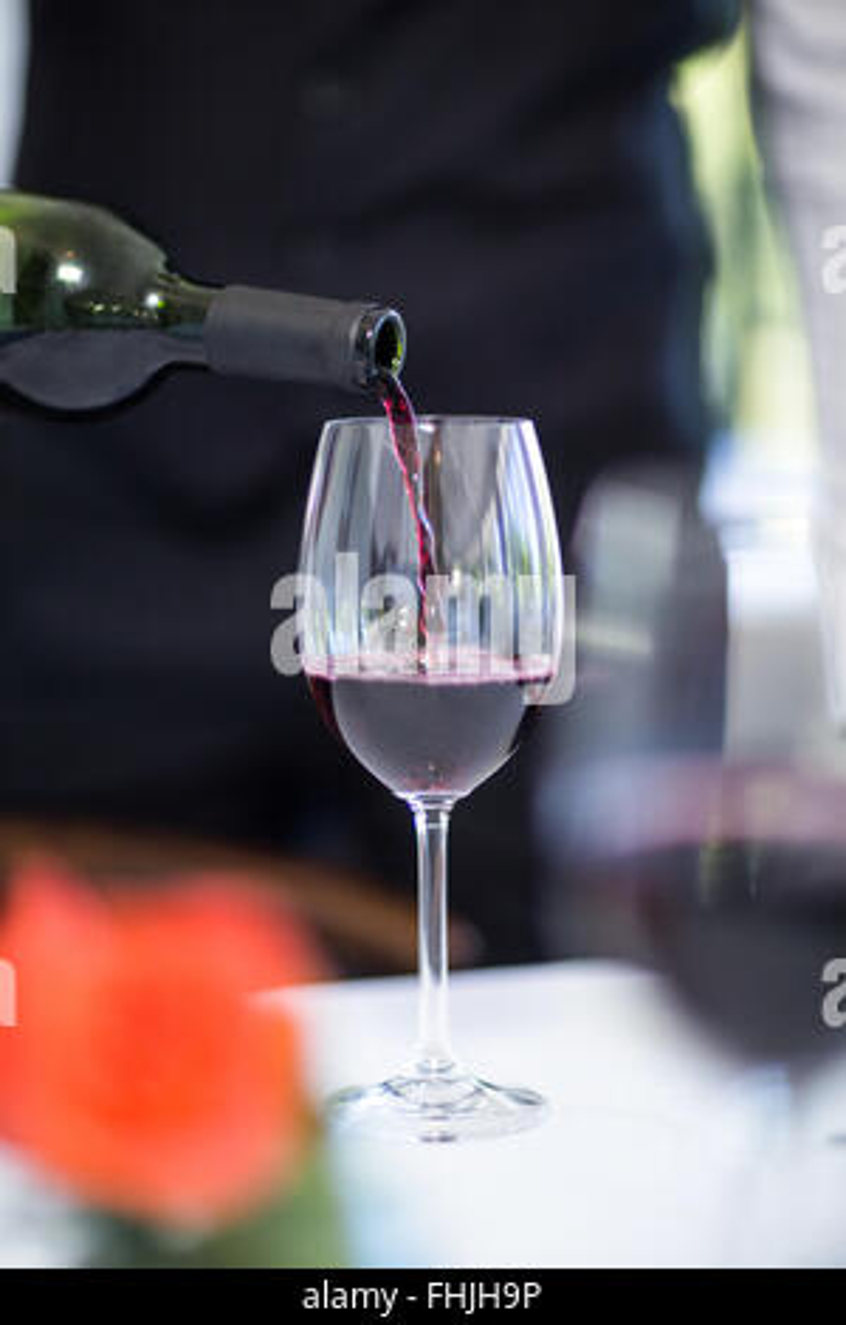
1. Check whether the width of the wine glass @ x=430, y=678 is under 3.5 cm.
no
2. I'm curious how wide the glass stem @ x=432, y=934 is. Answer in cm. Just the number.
0.9
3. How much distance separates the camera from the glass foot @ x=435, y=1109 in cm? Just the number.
78.8
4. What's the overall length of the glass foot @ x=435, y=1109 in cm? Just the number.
6.6
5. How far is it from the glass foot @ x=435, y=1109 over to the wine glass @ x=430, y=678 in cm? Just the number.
12.9
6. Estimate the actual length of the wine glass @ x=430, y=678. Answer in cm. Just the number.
21.8
